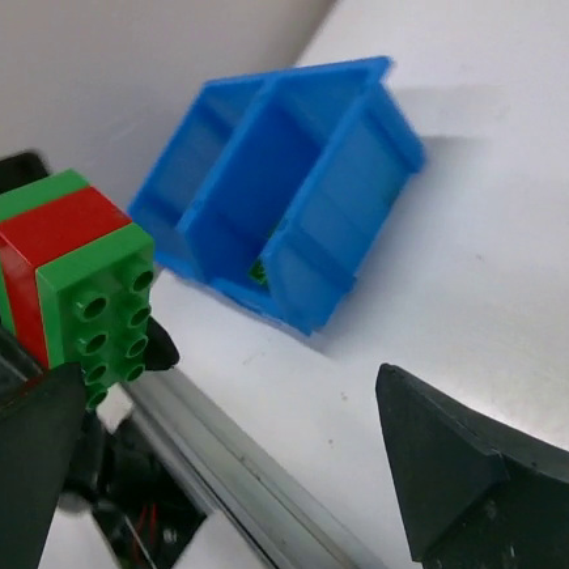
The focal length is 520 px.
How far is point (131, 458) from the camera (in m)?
0.527
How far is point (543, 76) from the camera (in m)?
0.459
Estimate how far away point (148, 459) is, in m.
0.546
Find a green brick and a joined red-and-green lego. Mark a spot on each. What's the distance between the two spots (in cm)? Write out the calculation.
Green brick: at (93, 288), depth ≈ 13.4 cm
Joined red-and-green lego: at (69, 262), depth ≈ 13.0 cm
Gap in the image plane ≈ 0.8 cm
Depth gap = 13.4 - 13.0 = 0.4 cm
Distance = √(gap in the image plane² + depth gap²) = √(0.8² + 0.4²) = 0.9 cm
